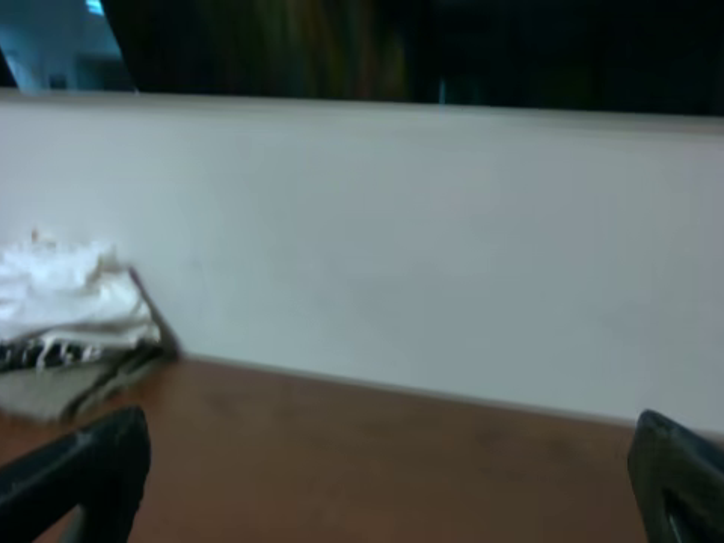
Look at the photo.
pixel (x=677, y=516) / the white wall at (x=484, y=240) distance (centimetres):
52.8
measured depth of the white wall at (x=484, y=240) (centimetres):
59.2
pixel (x=489, y=249) depth from viewpoint (centimetres):
59.3
pixel (x=677, y=516) depth estimate (centimetres):
8.0
pixel (x=11, y=406) → pixel (x=670, y=352) length (centimetres):
76.6
